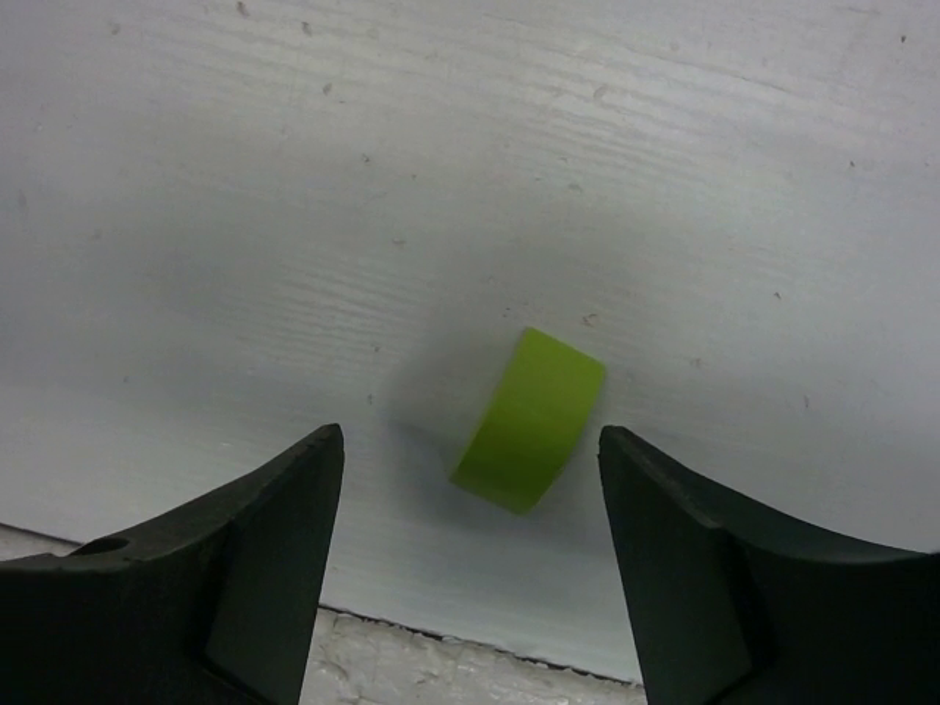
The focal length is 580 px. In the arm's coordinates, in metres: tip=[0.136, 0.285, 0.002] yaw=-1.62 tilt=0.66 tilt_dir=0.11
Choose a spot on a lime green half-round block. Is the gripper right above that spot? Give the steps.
Lime green half-round block: at (528, 417)
Going straight down, the gripper lands at: (479, 421)
Gap right in the picture ≈ 0.013 m
Gap up in the picture ≈ 0.001 m
Picture right, in the arm's axes = (cos(yaw), sin(yaw)) = (cos(-1.62), sin(-1.62)) = (-0.049, -0.999)
Picture up, in the arm's axes = (-sin(yaw), cos(yaw)) = (0.999, -0.049)
Move = gap right × picture right + gap up × picture up = 0.013 × (-0.049, -0.999) + 0.001 × (0.999, -0.049) = (0.000, -0.013) m
New position = tip + move = (0.136, 0.285) + (0.000, -0.013) = (0.136, 0.272) m
Length of the move = √(0.000² + (-0.013)²) = 0.013 m
Lined up (within 0.02 m)? 0.013 < 0.02, so yes
